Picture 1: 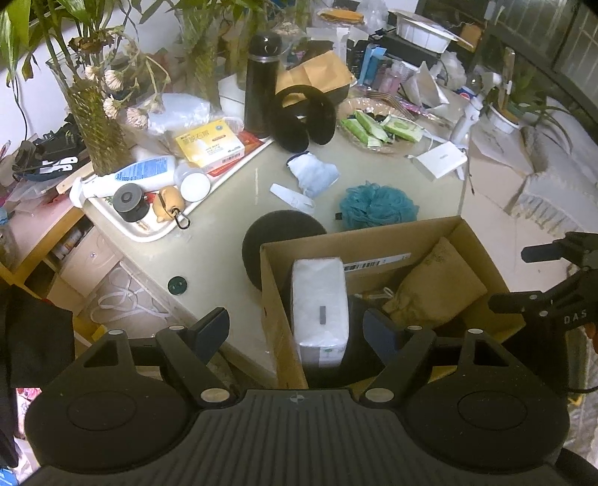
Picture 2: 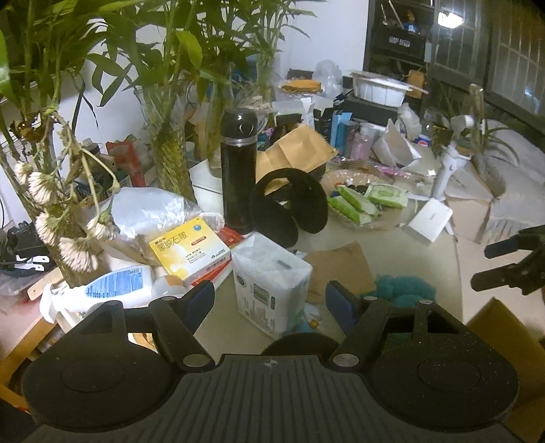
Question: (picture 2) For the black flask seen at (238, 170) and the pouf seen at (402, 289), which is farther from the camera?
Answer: I think the black flask.

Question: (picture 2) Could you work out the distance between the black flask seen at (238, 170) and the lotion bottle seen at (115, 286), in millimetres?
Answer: Approximately 266mm.

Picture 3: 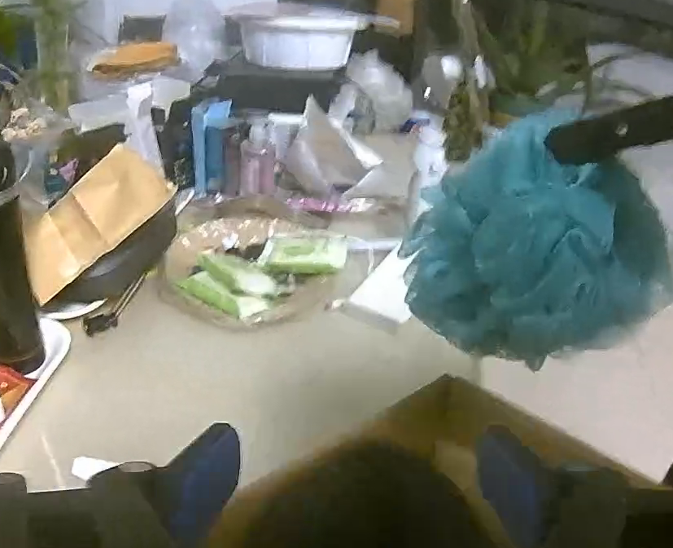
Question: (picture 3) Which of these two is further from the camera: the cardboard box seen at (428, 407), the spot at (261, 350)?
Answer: the spot at (261, 350)

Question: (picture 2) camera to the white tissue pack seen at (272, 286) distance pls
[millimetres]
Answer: Roughly 251mm from the viewpoint.

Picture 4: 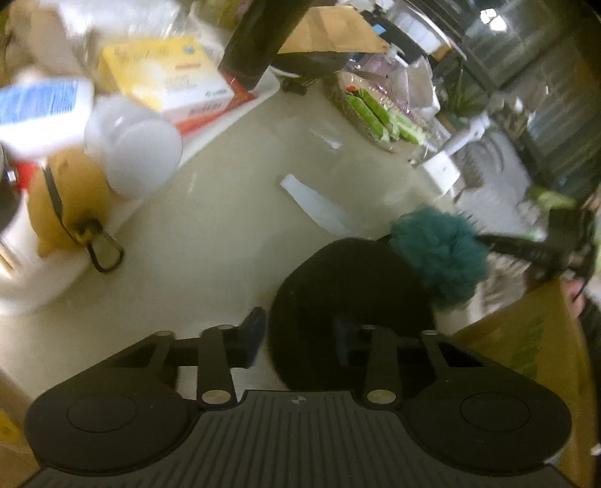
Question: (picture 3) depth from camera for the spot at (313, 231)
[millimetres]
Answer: It's roughly 808mm from the lens.

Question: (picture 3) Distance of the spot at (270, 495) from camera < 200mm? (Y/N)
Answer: N

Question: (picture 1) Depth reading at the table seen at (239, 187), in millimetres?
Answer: Maybe 477mm.

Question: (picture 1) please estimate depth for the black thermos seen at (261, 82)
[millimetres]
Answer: 447mm from the camera.

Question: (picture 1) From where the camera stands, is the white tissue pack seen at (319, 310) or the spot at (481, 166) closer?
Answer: Closer: the white tissue pack seen at (319, 310)

